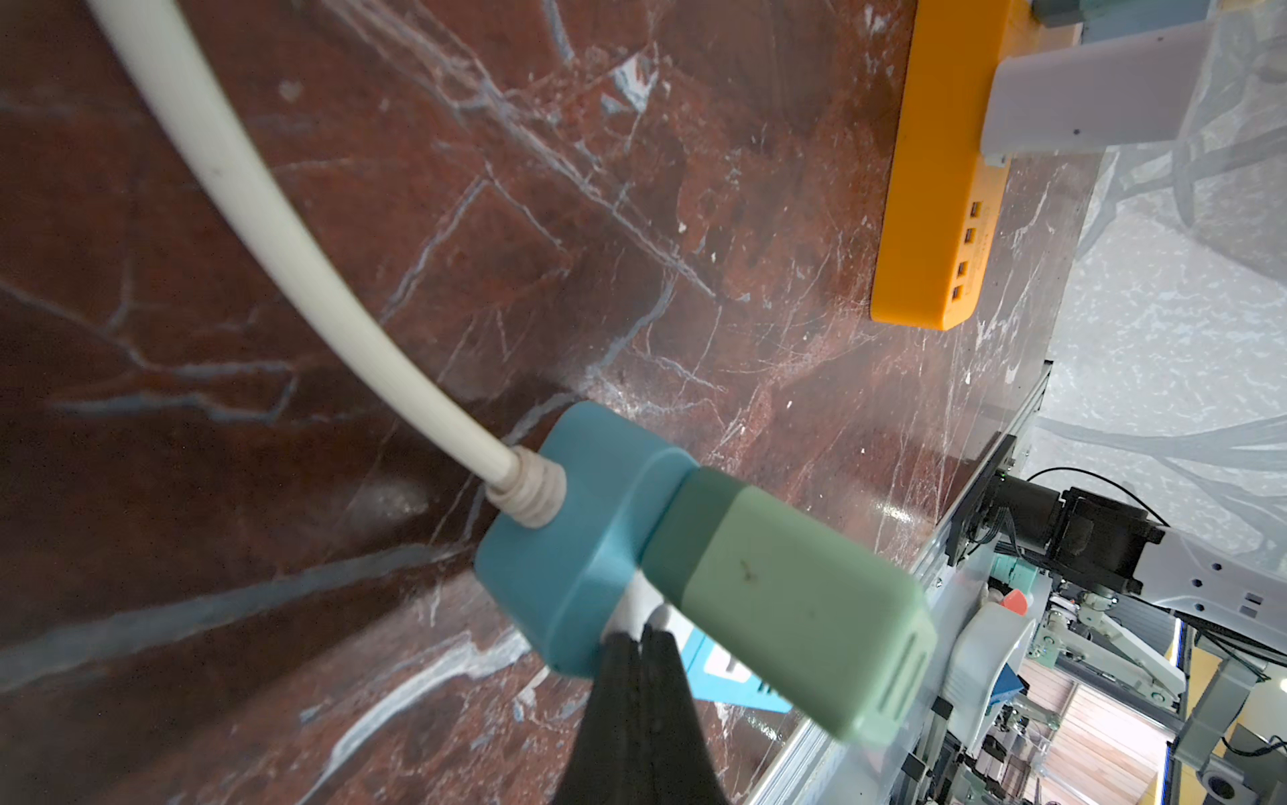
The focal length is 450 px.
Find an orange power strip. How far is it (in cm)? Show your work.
Pixel: (945, 188)
Edge pixels: (894, 151), (1008, 169)
Size in the image = sqrt((1008 - 894)^2 + (169 - 151)^2) = 115 px
Real size ≈ 4.9 cm
Distance from the camera = focal length * real size / size in the image = 450 * 4.9 / 115 = 19.2 cm
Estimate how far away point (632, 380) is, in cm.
12.2
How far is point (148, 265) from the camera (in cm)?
5.9
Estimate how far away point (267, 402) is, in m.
0.071
